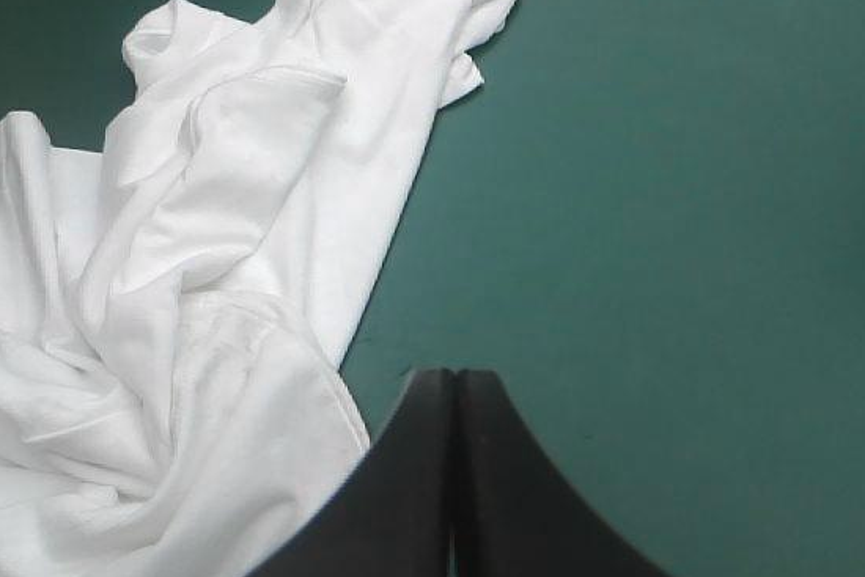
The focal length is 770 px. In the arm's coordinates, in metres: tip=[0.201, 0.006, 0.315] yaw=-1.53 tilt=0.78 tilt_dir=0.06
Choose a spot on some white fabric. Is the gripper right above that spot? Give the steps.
White fabric: pixel (151, 418)
Spot straight below the gripper: (452, 516)
Offset right in the picture ≈ -0.130 m
Offset up in the picture ≈ 0.036 m
Picture right, in the arm's axes = (cos(yaw), sin(yaw)) = (cos(-1.53), sin(-1.53)) = (0.041, -0.999)
Picture up, in the arm's axes = (-sin(yaw), cos(yaw)) = (0.999, 0.041)
Move = offset right × picture right + offset up × picture up = -0.130 × (0.041, -0.999) + 0.036 × (0.999, 0.041) = (0.031, 0.131) m
Goal = tip + move = (0.201, 0.006) + (0.031, 0.131) = (0.232, 0.137) m
Length of the move = √(0.031² + 0.131²) = 0.135 m
Lined up (within 0.02 m)? 0.135 ≥ 0.02, so no
